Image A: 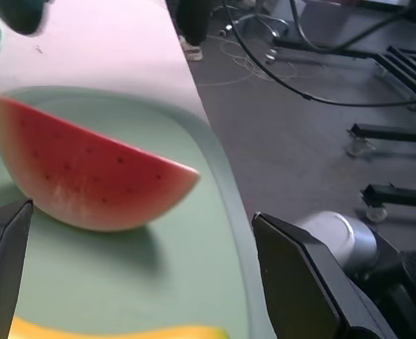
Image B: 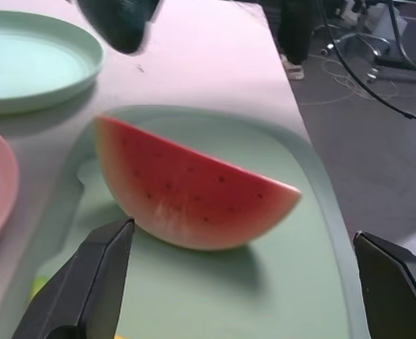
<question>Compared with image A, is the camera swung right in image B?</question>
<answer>No</answer>
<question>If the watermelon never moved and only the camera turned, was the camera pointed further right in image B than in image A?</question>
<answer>No</answer>
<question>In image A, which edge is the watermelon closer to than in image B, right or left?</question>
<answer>Left</answer>
